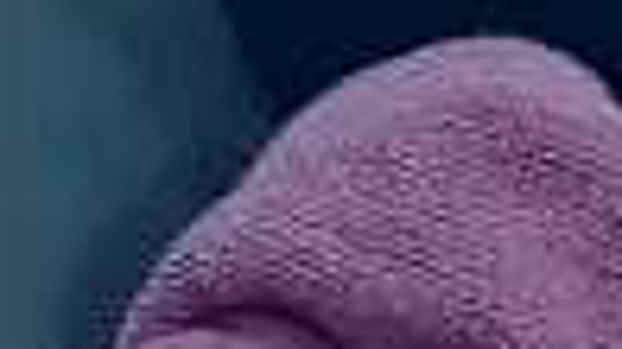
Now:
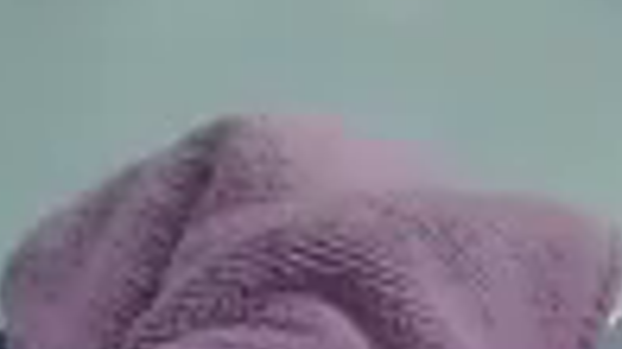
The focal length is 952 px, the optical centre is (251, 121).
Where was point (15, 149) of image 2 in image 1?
out of view
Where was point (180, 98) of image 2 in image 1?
out of view
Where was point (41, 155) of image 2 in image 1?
out of view
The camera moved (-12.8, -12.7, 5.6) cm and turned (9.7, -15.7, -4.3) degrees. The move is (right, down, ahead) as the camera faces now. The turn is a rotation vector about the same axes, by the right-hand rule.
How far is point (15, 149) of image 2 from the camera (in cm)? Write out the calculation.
Match in image 1: out of view, so can't triangulate
Depth by eye ≈ 73.2 cm
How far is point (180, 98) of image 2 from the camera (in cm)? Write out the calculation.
Match in image 1: out of view, so can't triangulate
Depth by eye ≈ 82.0 cm
